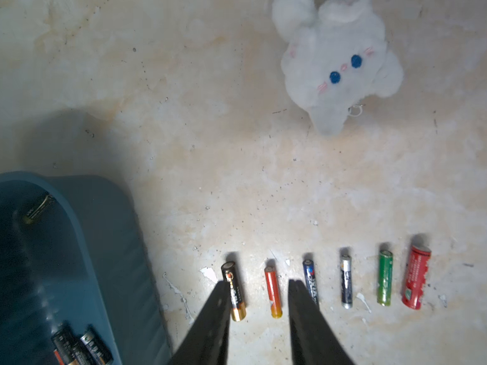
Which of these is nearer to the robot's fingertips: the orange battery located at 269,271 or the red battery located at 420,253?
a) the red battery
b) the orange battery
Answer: b) the orange battery
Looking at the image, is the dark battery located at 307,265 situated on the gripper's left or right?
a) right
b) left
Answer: a) right
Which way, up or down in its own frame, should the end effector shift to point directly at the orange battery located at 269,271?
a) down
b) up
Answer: a) down
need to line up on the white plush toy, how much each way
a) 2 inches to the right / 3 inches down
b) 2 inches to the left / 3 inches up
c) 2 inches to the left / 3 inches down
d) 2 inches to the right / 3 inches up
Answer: d) 2 inches to the right / 3 inches up
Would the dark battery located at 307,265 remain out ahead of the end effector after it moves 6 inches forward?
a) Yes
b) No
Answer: b) No
